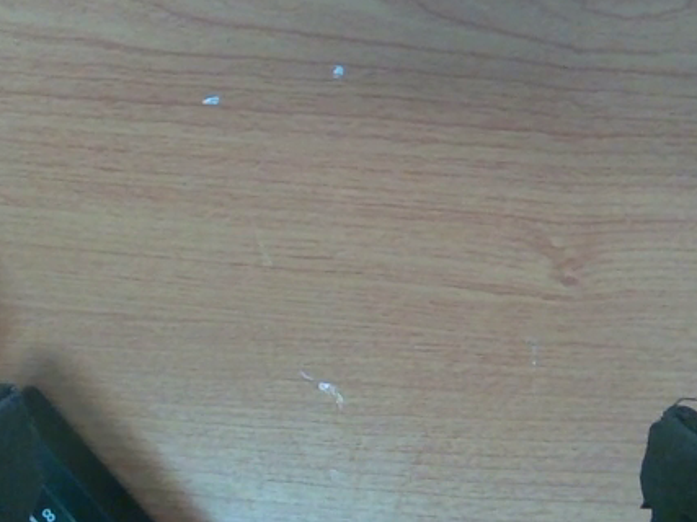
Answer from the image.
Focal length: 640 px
For this image, is pixel x=230, y=449 less than 36 centimetres away from the camera? Answer yes or no.
=> Yes
Of pixel x=696, y=504 and pixel x=265, y=180, which has the smaller depth?
=> Pixel x=696, y=504 is nearer.
What is the true 3D distance from pixel x=281, y=493 to pixel x=603, y=483?
=> Estimated: 8.4 centimetres.
What's the z-distance of pixel x=603, y=483 from the camera?
=> Maybe 16.8 centimetres.
is pixel x=358, y=508 further away than 40 centimetres from cam
Answer yes or no.
=> No
